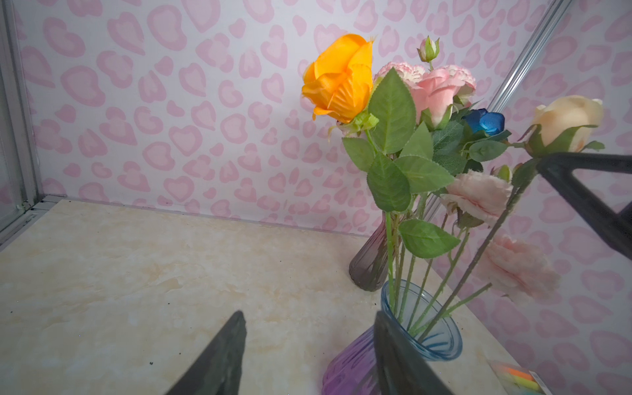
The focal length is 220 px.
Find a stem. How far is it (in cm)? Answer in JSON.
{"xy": [518, 190], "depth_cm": 23.0}
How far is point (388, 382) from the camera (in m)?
0.079
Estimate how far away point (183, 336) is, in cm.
36.2
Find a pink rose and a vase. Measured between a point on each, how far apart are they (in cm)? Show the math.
Pink rose: at (512, 265), depth ≈ 24.1 cm
Vase: at (350, 377), depth ≈ 31.7 cm
Gap in the image plane ≈ 23.7 cm
Depth gap = 31.7 - 24.1 = 7.6 cm
Straight-line distance = √(gap in the image plane² + depth gap²) = √(23.7² + 7.6²) = 24.9 cm
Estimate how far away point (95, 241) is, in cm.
44.8
